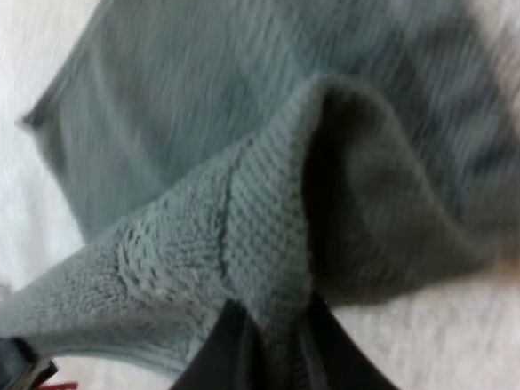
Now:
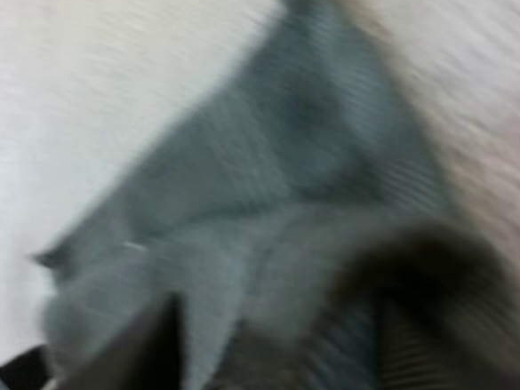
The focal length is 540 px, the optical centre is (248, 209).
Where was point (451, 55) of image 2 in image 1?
out of view
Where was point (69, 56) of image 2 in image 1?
out of view
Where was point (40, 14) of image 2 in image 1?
out of view
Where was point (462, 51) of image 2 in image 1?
out of view
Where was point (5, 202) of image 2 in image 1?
out of view
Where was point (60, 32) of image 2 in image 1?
out of view
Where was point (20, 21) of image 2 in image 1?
out of view
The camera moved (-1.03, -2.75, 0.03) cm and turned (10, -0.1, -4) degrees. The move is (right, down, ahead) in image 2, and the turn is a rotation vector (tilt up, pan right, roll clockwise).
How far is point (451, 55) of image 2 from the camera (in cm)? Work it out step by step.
In image 1: out of view, so can't triangulate
Depth ≈ 12.3 cm
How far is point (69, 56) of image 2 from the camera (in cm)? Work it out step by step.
In image 1: out of view, so can't triangulate
Depth ≈ 28.2 cm
